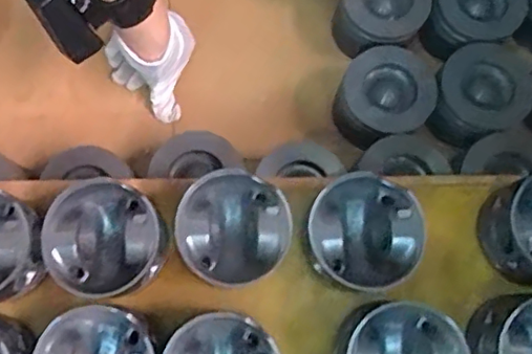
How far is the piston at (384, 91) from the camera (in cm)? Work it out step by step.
Opposite edges: (333, 99), (437, 99)
Real span ≈ 10.6 cm
Apparent span = 437 - 333 = 104 px
Focal length ≈ 610 px
Distance = focal length * real span / apparent span = 610 * 10.6 / 104 = 62.2 cm
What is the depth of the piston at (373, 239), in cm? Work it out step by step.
Opposite edges: (366, 172), (366, 292)
Real span ≈ 9.7 cm
Apparent span = 292 - 172 = 120 px
Distance = focal length * real span / apparent span = 610 * 9.7 / 120 = 49.3 cm
